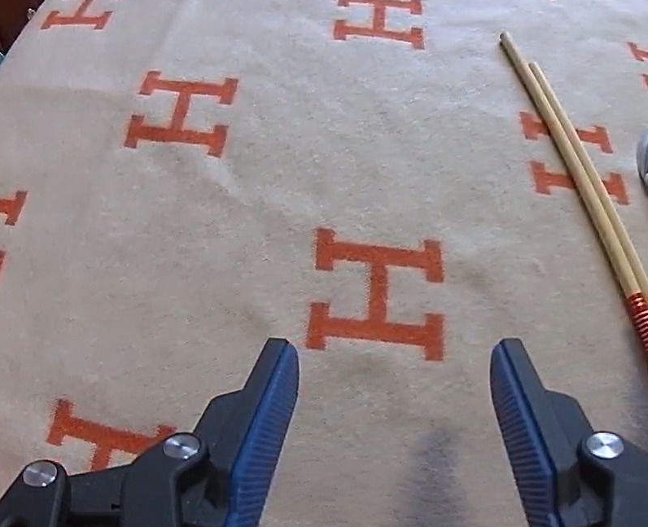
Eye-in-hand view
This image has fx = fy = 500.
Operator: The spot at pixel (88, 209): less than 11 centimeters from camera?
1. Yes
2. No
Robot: 2
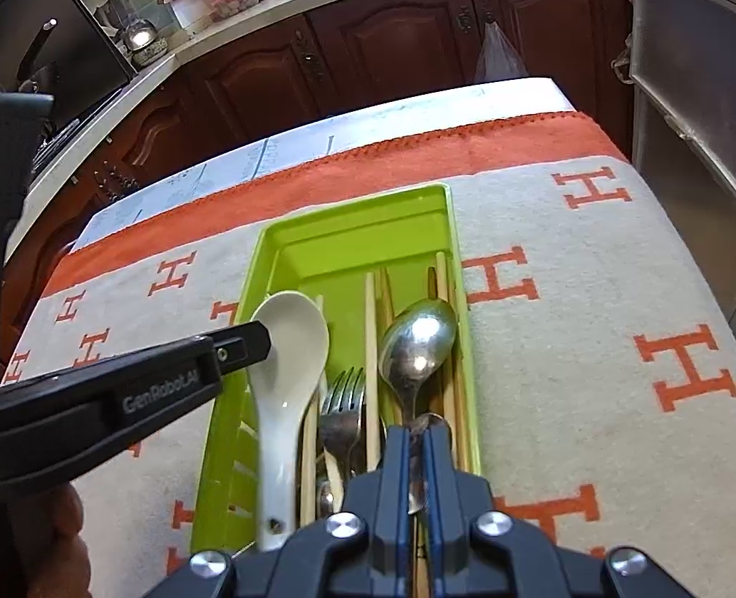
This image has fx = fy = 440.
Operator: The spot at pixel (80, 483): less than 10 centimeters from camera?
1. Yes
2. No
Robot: 2
